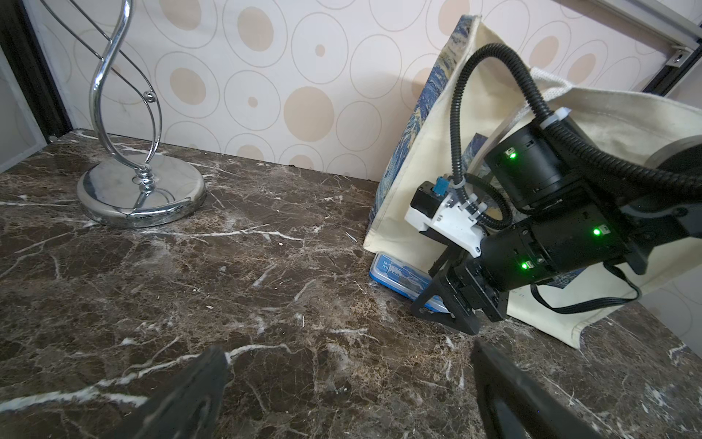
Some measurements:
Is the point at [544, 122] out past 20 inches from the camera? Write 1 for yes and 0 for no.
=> 0
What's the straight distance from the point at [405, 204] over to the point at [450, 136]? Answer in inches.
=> 4.3 inches
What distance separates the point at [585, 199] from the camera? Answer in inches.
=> 7.7 inches
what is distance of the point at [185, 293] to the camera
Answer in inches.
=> 10.7 inches
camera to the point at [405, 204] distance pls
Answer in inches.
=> 13.3 inches
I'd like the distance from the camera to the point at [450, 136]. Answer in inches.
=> 10.0 inches
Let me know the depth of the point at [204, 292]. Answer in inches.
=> 11.0 inches
